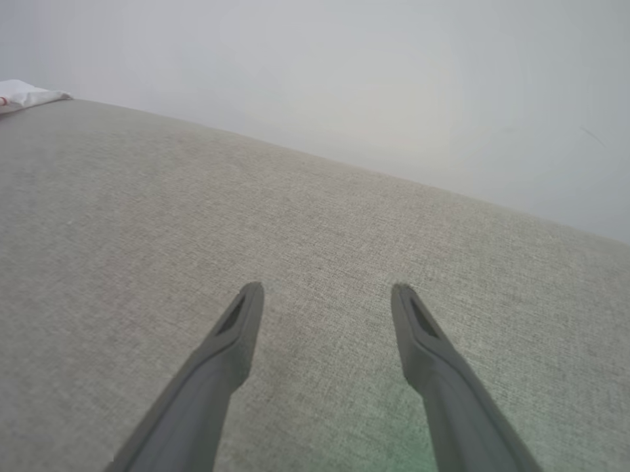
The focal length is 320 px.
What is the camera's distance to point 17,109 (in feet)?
1.27

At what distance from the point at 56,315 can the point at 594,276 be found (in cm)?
28.5

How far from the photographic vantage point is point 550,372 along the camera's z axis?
5.24 inches

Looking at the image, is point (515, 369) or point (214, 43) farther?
point (214, 43)

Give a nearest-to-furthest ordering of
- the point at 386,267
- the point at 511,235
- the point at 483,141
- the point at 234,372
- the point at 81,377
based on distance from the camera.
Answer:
the point at 234,372 < the point at 81,377 < the point at 386,267 < the point at 511,235 < the point at 483,141

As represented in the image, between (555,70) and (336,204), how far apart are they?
26.9 centimetres

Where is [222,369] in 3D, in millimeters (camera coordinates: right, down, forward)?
(-21, 31, 77)

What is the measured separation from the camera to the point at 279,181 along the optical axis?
0.825 feet

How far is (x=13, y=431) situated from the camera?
0.11m

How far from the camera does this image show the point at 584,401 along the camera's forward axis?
124mm

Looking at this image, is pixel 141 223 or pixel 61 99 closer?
pixel 141 223

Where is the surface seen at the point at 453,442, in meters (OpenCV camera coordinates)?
(0.027, 0.040, 0.061)

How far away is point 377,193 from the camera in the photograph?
0.822 feet

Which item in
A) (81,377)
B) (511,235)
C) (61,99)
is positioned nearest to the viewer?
(81,377)

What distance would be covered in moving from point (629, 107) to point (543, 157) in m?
0.08

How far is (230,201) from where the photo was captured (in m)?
0.22

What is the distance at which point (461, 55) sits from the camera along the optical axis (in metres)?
0.34

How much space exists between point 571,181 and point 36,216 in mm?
487

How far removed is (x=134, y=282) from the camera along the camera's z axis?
0.541 ft

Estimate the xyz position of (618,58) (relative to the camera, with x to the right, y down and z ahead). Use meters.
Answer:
(0.274, -0.161, 0.275)

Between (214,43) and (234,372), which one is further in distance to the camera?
(214,43)

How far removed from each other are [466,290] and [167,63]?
57.3 cm

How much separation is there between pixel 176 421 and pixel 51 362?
0.11 m
